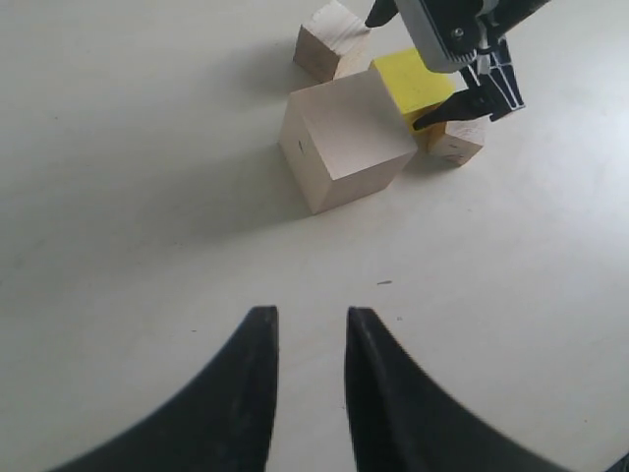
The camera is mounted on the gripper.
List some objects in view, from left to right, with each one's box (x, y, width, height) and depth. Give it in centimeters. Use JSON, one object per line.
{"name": "small wooden block", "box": [279, 71, 138, 142], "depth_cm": 37.2}
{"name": "small wooden block", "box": [294, 0, 77, 83], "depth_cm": 44.0}
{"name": "small wooden block", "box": [428, 117, 60, 49], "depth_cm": 44.7}

